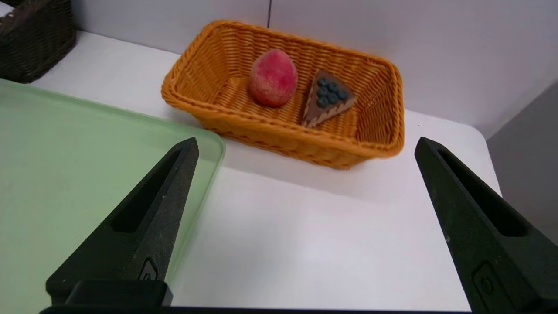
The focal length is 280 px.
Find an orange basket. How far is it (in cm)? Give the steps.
Location: (283, 139)
Endpoints: (174, 64), (404, 125)
Apparent size = √((404 − 174)² + (125 − 64)²) = 238 px
Real size ≈ 30.0 cm
Depth = focal length × real size ÷ apparent size = 280 × 30.0 ÷ 238 = 35.3 cm
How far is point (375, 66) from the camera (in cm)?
42.2
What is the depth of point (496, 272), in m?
0.07
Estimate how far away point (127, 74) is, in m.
0.47
